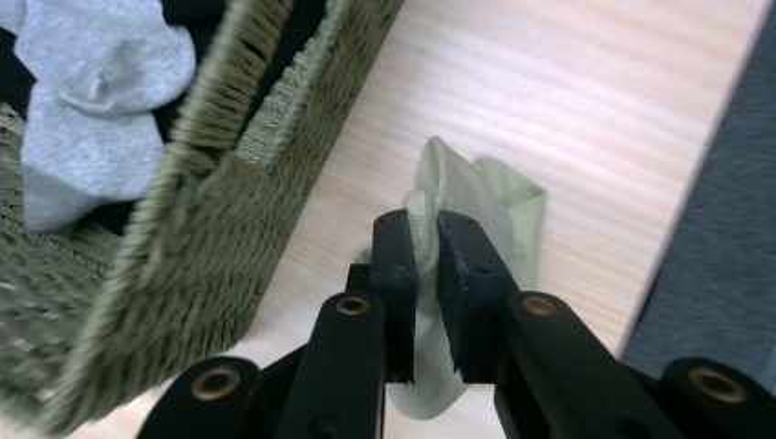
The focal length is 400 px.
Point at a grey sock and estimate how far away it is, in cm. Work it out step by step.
Position in the image: (90, 101)
Endpoints: (28, 115), (179, 96)
Size in the image = sqrt((179 - 28)^2 + (115 - 96)^2) = 152 px
Actual size ≈ 7.5 cm
Depth = focal length * actual size / size in the image = 400 * 7.5 / 152 = 19.7 cm
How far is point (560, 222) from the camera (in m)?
0.208
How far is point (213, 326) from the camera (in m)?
0.173
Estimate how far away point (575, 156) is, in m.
0.209
